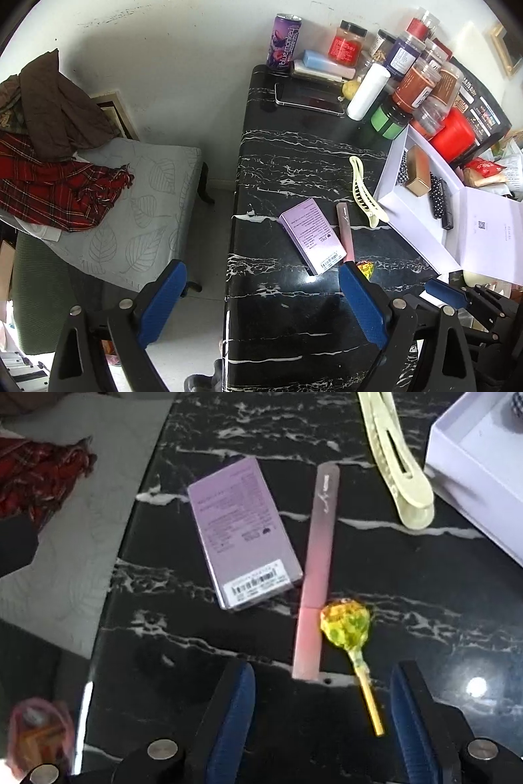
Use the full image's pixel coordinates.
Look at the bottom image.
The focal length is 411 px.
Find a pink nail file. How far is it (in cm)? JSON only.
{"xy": [320, 570], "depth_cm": 23.4}
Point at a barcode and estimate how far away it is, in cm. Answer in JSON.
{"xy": [254, 584], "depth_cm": 23.3}
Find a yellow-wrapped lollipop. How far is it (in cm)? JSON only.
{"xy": [348, 634], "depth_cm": 21.3}
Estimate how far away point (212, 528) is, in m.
0.25
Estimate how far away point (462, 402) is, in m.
0.21
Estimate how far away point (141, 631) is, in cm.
25.0
